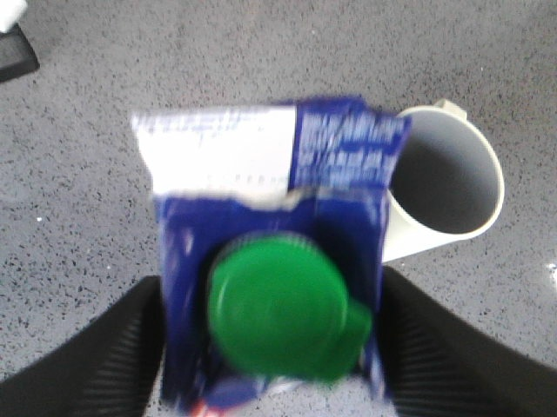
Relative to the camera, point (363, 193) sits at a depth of 0.109 m.
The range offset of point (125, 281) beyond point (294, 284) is 0.183 m.
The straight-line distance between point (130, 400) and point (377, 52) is 0.381 m.
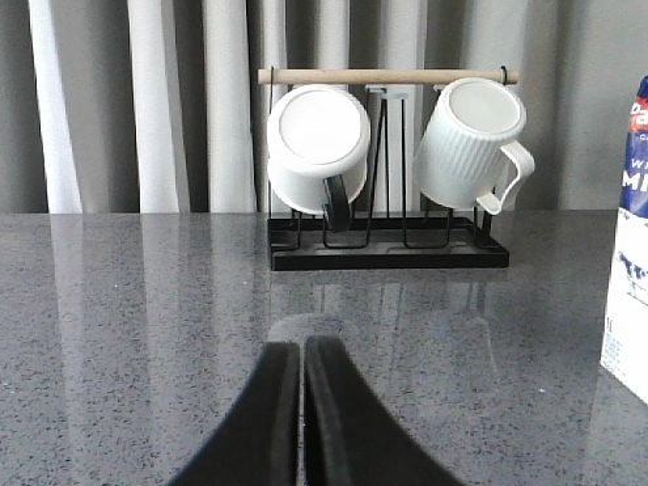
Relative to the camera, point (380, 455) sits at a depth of 0.076 m.
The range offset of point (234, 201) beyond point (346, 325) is 0.299 m.
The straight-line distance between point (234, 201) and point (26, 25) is 0.310 m.
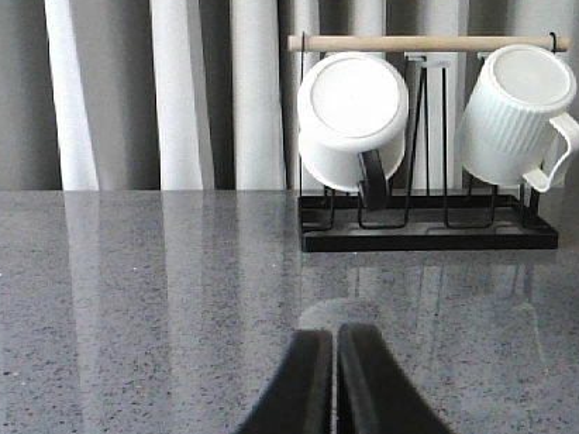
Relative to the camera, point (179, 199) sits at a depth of 0.748 m.
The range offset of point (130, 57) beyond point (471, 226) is 0.155 m.
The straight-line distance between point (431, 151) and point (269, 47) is 0.206 m.
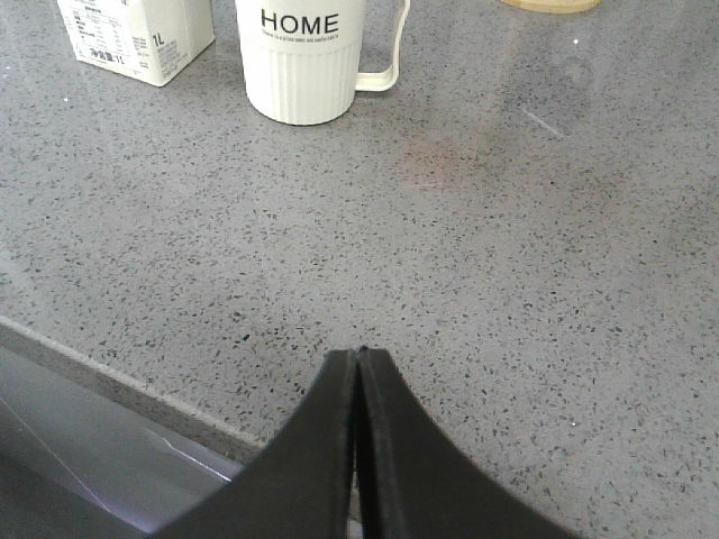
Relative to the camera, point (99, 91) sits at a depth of 0.372 m.
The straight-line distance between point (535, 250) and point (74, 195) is 0.264 m.
